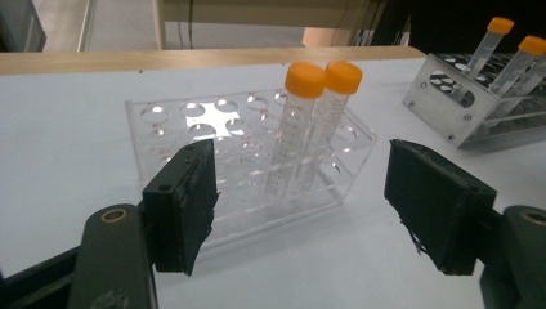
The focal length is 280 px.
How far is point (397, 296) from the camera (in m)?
0.19
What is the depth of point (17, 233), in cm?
17.8
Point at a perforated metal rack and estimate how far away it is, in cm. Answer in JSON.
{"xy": [465, 120], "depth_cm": 32.0}
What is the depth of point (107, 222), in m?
0.07
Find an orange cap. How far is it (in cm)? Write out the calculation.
Pixel: (304, 83)
Endpoints: (286, 79), (323, 79)
Size in the image = 323 − 286 = 37 px
Actual size ≈ 1.9 cm
Depth = focal length × actual size ÷ size in the image = 280 × 1.9 ÷ 37 = 14.4 cm
